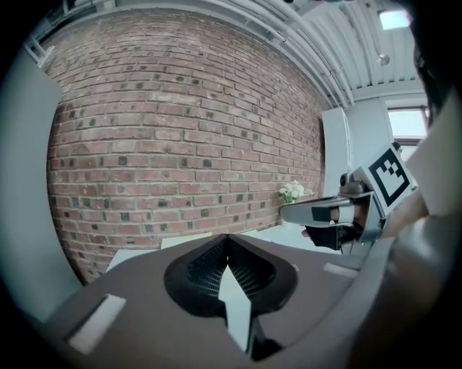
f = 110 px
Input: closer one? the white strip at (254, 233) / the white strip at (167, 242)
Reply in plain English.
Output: It looks like the white strip at (167, 242) is nearer.
